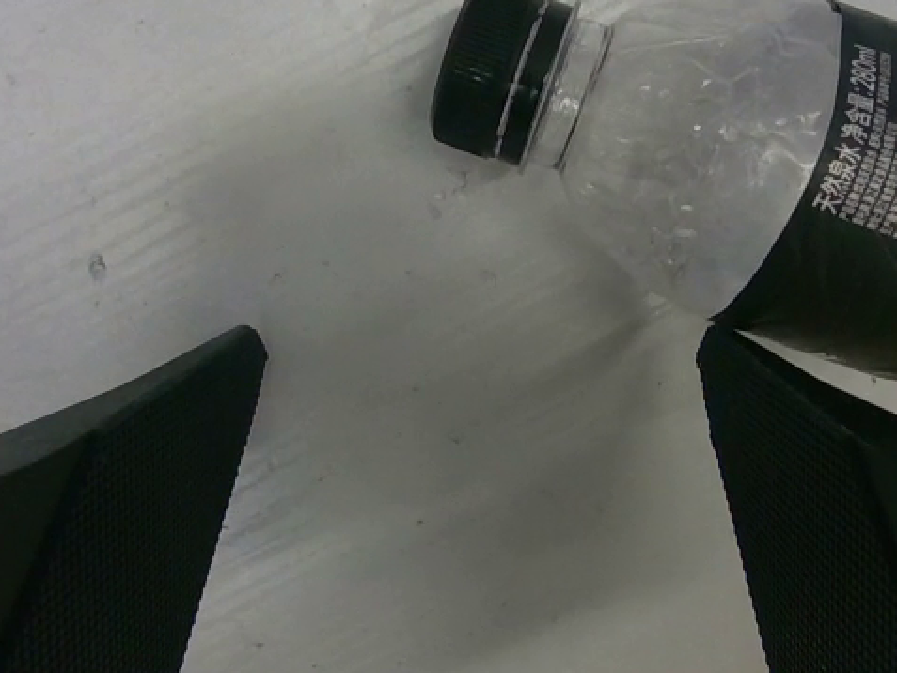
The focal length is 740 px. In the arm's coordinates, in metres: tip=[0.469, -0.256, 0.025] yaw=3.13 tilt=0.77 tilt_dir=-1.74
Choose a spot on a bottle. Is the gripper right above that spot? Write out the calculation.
Bottle: pixel (845, 183)
Where the gripper would land: (465, 361)
Gap right in the picture: about 0.052 m
Gap up in the picture: about 0.039 m
Picture right, in the arm's axes = (cos(yaw), sin(yaw)) = (cos(3.13), sin(3.13)) = (-1.000, 0.012)
Picture up, in the arm's axes = (-sin(yaw), cos(yaw)) = (-0.012, -1.000)
Move = gap right * picture right + gap up * picture up = 0.052 * (-1.000, 0.012) + 0.039 * (-0.012, -1.000) = (-0.052, -0.038) m
New position = tip + move = (0.469, -0.256) + (-0.052, -0.038) = (0.417, -0.294) m
Distance to move = sqrt((-0.052)^2 + (-0.038)^2) = 0.064 m
Lined up (within 0.02 m)? 0.064 >= 0.02, so no
